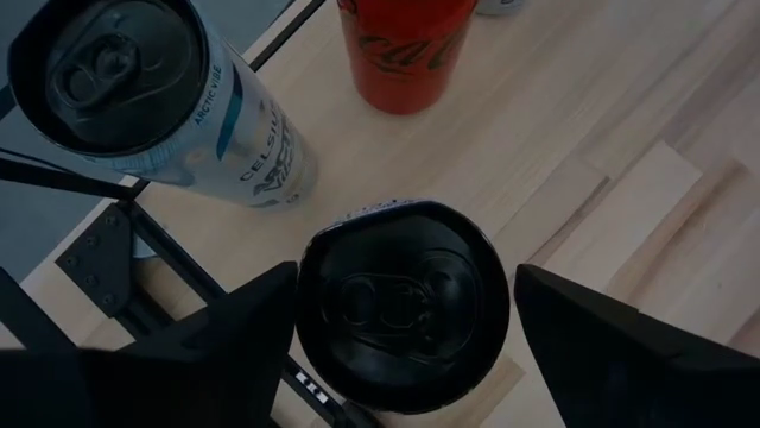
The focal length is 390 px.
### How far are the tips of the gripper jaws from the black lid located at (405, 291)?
About 1.6 cm from the black lid located at (405, 291).

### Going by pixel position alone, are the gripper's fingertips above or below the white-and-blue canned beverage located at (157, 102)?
The gripper's fingertips appear below the white-and-blue canned beverage located at (157, 102) in the 2D image.

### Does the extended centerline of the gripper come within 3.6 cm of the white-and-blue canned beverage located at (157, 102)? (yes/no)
no

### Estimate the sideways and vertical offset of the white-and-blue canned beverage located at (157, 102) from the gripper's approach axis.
Aligning the claw with the white-and-blue canned beverage located at (157, 102) in the tool frame takes 7.2 cm left and 4.9 cm up.

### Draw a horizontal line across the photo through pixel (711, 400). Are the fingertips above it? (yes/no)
Yes.

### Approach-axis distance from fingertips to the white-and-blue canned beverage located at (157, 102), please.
1.2 cm from the fingertips.

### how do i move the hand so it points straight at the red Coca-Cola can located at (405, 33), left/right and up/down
About 0.1 cm left and 7.2 cm up.

